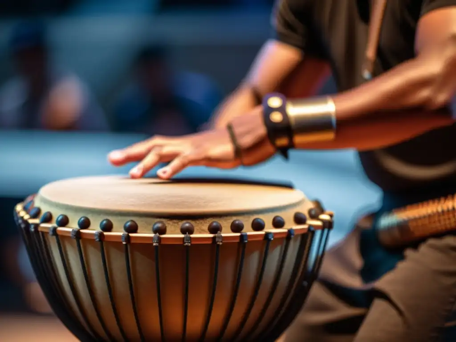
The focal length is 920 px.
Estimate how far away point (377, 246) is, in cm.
138.2
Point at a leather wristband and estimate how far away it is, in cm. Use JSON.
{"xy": [278, 122], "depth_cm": 119.3}
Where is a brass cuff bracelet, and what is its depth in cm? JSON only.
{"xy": [311, 119], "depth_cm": 119.0}
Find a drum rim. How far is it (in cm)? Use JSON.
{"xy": [172, 238], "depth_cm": 108.1}
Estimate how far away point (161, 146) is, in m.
1.230
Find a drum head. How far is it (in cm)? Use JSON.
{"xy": [169, 203], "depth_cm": 110.0}
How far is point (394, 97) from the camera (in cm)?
117.3
